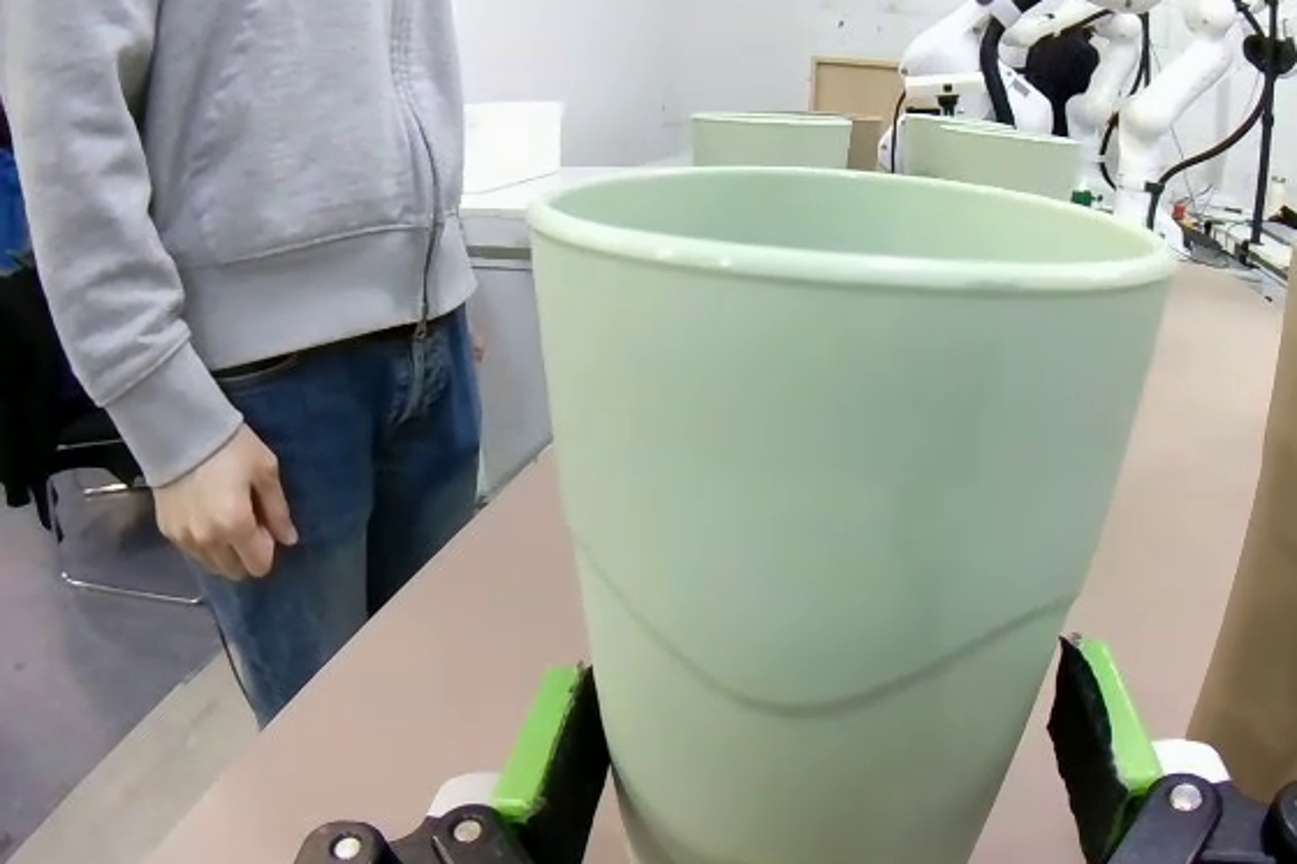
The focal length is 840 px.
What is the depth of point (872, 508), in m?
0.071
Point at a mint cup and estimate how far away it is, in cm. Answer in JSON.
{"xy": [846, 394], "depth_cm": 6.6}
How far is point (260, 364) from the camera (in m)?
0.518
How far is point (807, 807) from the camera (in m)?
0.092
